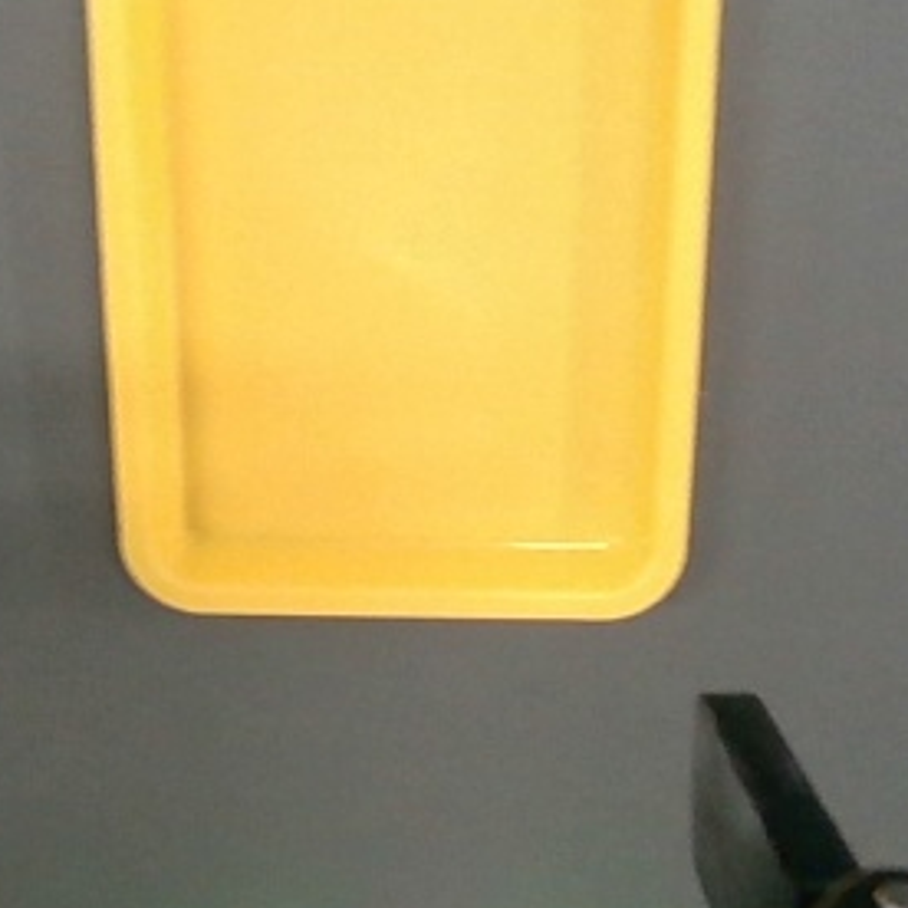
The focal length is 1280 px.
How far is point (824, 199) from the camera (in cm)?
57.8
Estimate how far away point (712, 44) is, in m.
0.538
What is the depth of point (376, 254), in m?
0.592
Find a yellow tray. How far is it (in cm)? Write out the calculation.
Position in the image: (406, 120)
Opposite edges: (103, 253), (702, 253)
Apparent span = 702 − 103 = 599 px
Real span ≈ 26.5 cm
Distance = focal length × real span ÷ apparent span = 1280 × 26.5 ÷ 599 = 56.6 cm
